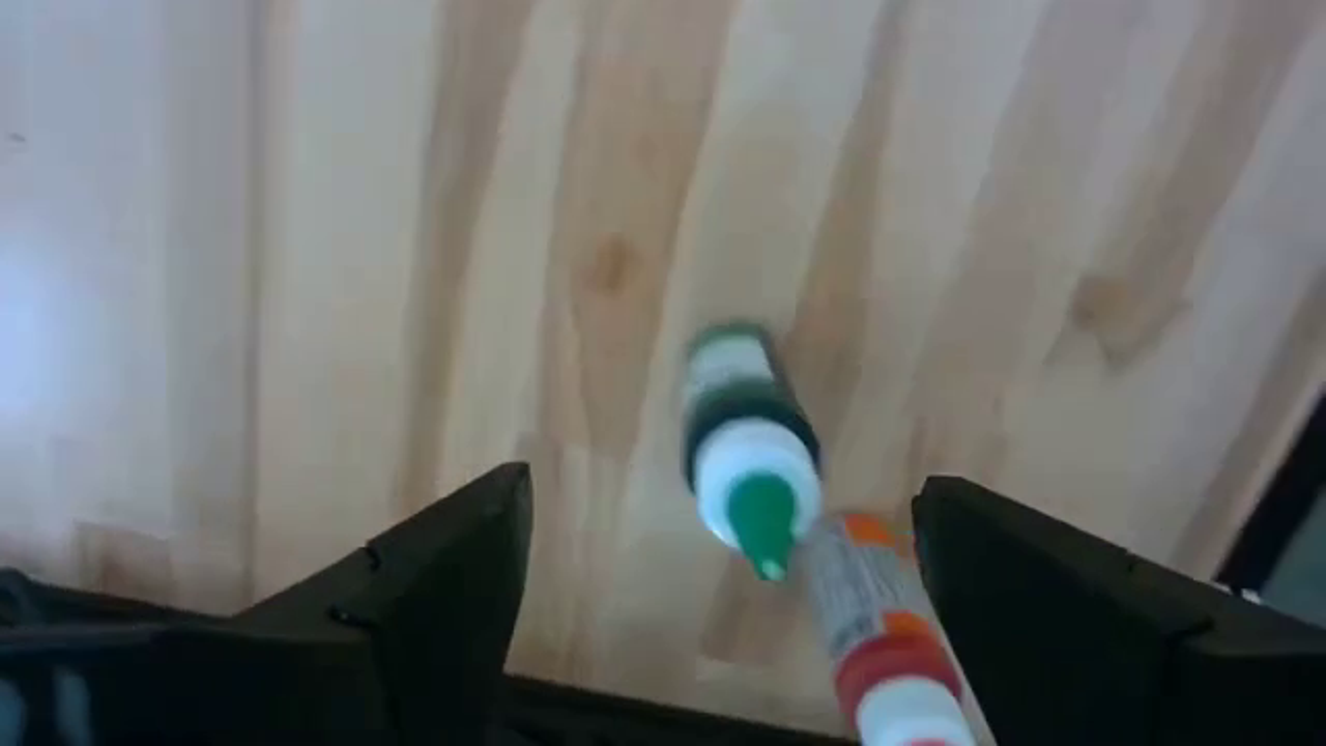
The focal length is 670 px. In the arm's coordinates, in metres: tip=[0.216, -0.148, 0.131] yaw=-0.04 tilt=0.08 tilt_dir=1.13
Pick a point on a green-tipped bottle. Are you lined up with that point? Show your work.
Green-tipped bottle: at (740, 448)
Going straight down, the gripper lands at: (698, 373)
Gap right in the image ≈ 0.007 m
Gap up in the image ≈ -0.006 m
Image right, in the arm's axes = (cos(yaw), sin(yaw)) = (cos(-0.04), sin(-0.04)) = (0.999, -0.040)
Image up, in the arm's axes = (-sin(yaw), cos(yaw)) = (0.040, 0.999)
Move = gap right * image right + gap up * image up = 0.007 * (0.999, -0.040) + (-0.006) * (0.040, 0.999) = (0.007, -0.006) m
Target = tip + move = (0.216, -0.148) + (0.007, -0.006) = (0.223, -0.154) m
Length of the move = sqrt(0.007^2 + (-0.006)^2) = 0.009 m
Lined up (within 0.02 m)? 0.009 < 0.02, so yes
